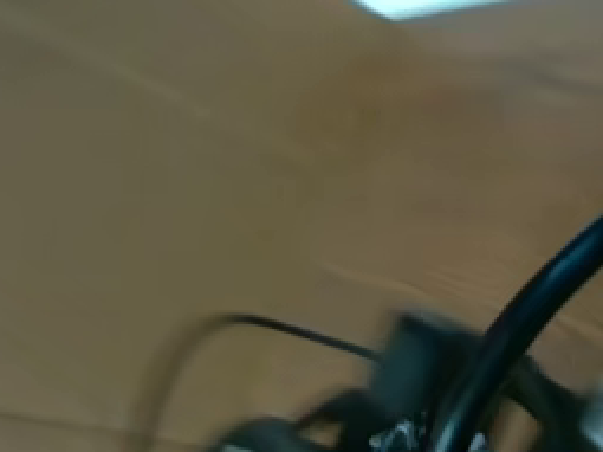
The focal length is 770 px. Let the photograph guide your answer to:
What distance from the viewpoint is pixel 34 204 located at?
0.872 meters

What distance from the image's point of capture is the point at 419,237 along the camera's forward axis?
2.716ft

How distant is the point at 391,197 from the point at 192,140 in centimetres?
24.7

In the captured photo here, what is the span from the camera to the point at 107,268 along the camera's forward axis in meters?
0.914

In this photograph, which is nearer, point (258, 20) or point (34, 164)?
point (34, 164)

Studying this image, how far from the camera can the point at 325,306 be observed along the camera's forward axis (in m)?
0.928

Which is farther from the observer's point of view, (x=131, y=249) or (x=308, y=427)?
(x=131, y=249)

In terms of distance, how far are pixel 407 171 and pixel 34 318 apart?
442 mm

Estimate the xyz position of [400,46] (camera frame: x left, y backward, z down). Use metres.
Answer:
(-0.132, -0.994, -0.234)

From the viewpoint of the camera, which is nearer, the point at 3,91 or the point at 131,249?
the point at 3,91

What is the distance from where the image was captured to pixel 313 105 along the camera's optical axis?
1014 mm

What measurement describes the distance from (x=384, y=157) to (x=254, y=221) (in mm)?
186

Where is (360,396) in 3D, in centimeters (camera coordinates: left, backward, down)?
(-2.9, -36.7, 8.1)

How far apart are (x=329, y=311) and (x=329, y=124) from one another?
26.1 centimetres

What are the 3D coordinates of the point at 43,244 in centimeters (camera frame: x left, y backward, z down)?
(27.4, -88.0, 2.0)

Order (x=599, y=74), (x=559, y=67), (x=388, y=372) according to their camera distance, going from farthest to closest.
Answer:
(x=559, y=67), (x=599, y=74), (x=388, y=372)

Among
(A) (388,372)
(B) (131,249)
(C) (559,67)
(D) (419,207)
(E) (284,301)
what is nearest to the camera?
(A) (388,372)

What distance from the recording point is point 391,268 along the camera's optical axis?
33.43 inches

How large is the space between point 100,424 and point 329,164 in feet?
1.395

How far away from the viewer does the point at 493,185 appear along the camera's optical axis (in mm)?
759

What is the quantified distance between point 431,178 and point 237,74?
0.282 m

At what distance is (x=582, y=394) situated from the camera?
41.7 centimetres

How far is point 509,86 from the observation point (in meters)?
0.790
